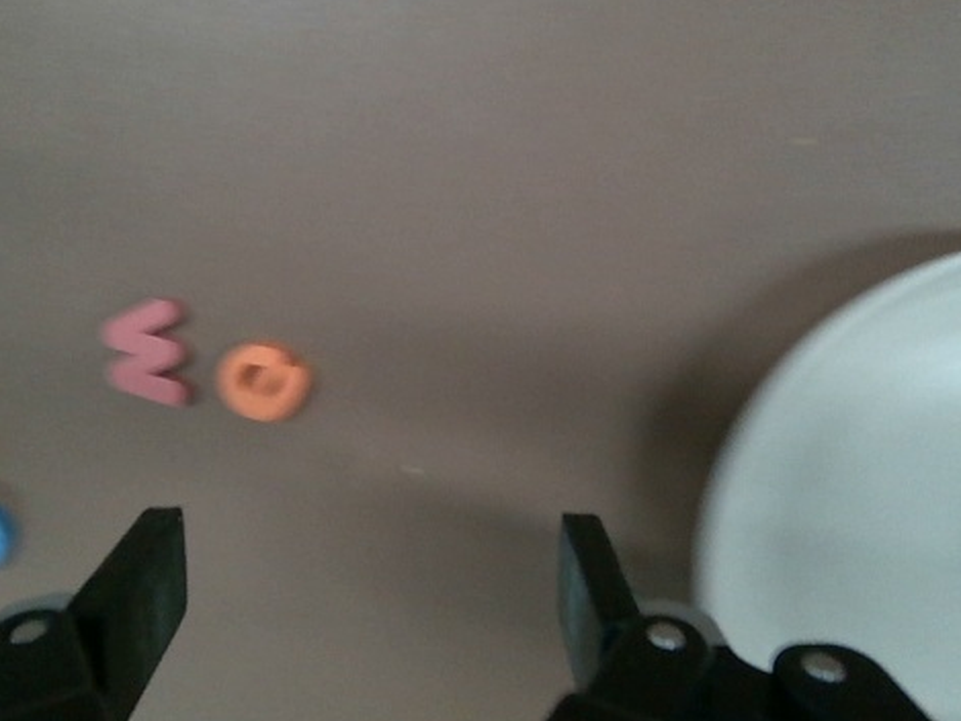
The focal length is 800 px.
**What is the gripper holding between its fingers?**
The gripper isn't holding anything between its fingers.

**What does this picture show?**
A black gripper is over a plain grey-brown surface with a pink zigzag-shaped letter, an orange ring-shaped piece, part of a blue object and part of a round, pale dish.

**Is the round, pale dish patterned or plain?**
Plain, with no visible pattern

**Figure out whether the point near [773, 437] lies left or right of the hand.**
Should be right.

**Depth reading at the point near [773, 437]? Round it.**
That's 24 cm.

